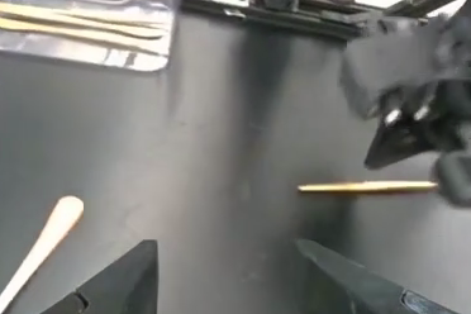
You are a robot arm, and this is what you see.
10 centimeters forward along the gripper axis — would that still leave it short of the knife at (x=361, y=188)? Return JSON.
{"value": true}
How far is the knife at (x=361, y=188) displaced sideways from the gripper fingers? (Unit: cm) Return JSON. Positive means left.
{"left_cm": -15.5}
